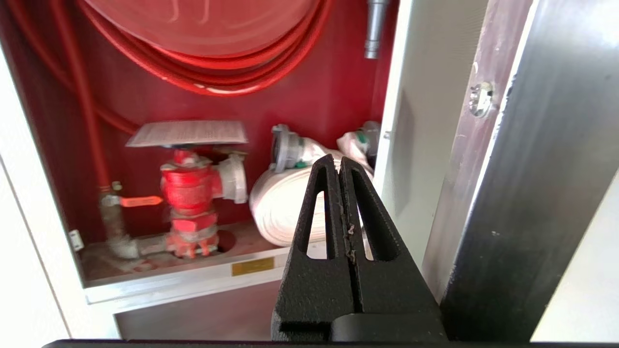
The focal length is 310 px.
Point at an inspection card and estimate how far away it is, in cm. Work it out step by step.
Position in the image: (187, 133)
Opposite edges: (133, 136), (244, 130)
Apparent span = √((244 - 133)² + (136 - 130)²) = 111 px
Physical span ≈ 19.5 cm
Depth = focal length × physical span / apparent span = 310 × 19.5 / 111 = 54.5 cm
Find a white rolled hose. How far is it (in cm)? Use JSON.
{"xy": [278, 203], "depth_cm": 68.2}
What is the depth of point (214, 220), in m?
0.682
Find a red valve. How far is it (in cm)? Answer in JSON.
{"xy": [189, 190], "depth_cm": 60.9}
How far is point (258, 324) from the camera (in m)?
0.763
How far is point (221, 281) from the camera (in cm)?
67.5
